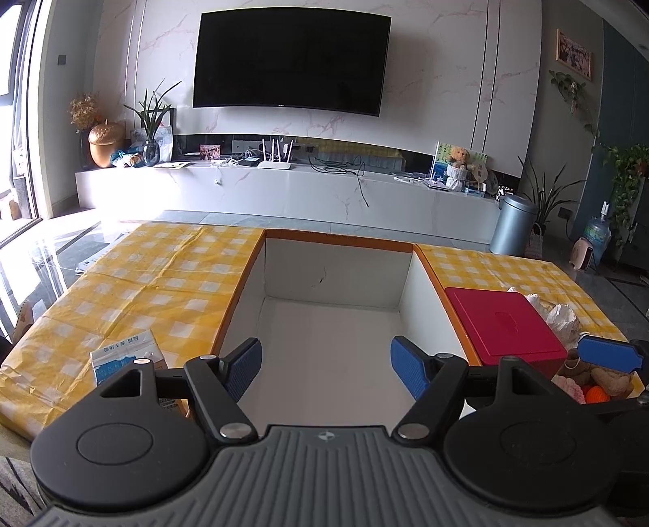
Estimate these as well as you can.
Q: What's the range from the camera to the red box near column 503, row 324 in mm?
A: 253mm.
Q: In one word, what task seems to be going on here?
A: Packing
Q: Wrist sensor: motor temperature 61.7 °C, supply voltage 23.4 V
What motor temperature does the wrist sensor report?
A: 61.7 °C
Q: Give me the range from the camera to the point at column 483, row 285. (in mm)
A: 539mm.
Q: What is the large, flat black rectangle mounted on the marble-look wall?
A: A television
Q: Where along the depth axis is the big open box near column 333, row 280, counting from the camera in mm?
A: 416mm.
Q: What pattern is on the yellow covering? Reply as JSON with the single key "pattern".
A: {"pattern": "checked"}
